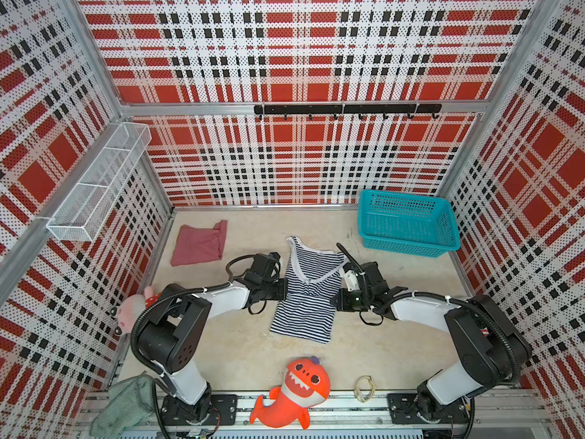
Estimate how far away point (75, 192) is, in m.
0.695
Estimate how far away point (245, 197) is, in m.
1.266
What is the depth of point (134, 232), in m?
1.030
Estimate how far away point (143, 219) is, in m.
1.092
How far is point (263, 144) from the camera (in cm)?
104.9
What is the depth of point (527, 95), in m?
0.792
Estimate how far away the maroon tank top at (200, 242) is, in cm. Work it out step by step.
Actual size: about 20.1 cm
Endpoints: (174, 245), (225, 240)
Apparent size = sqrt((225 - 174)^2 + (245 - 240)^2) = 51 px
Focal length: about 280 px
Depth = focal length * actual size / apparent size = 280 * 20.1 / 51 = 110.4 cm
